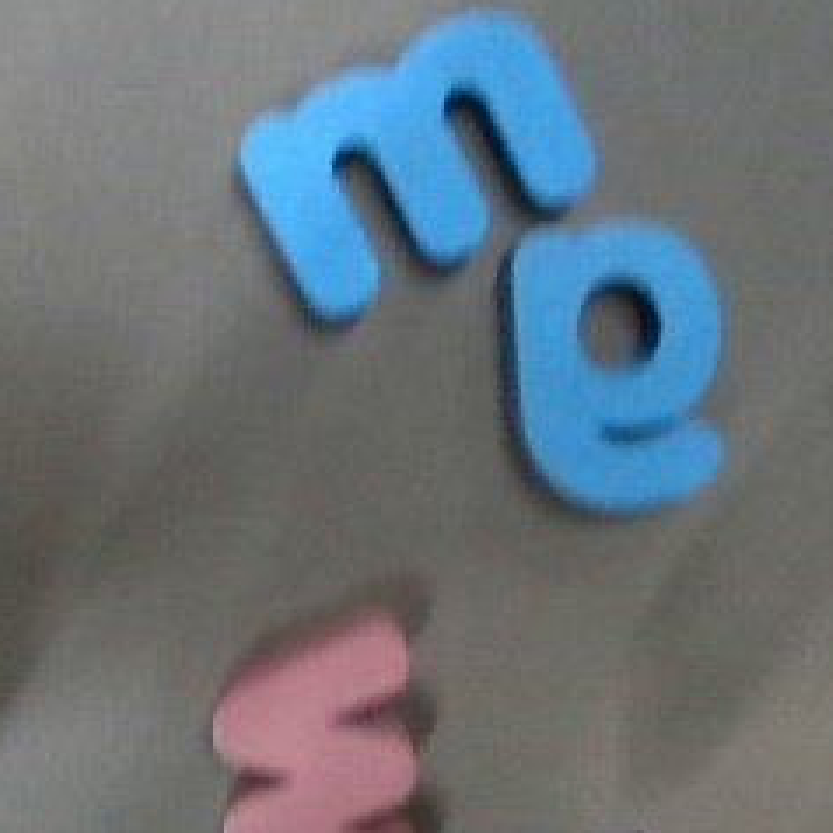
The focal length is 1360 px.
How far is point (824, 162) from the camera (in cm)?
16.3
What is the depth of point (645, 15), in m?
0.160
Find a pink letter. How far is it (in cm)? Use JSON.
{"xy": [330, 754], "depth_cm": 16.7}
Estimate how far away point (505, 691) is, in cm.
17.3
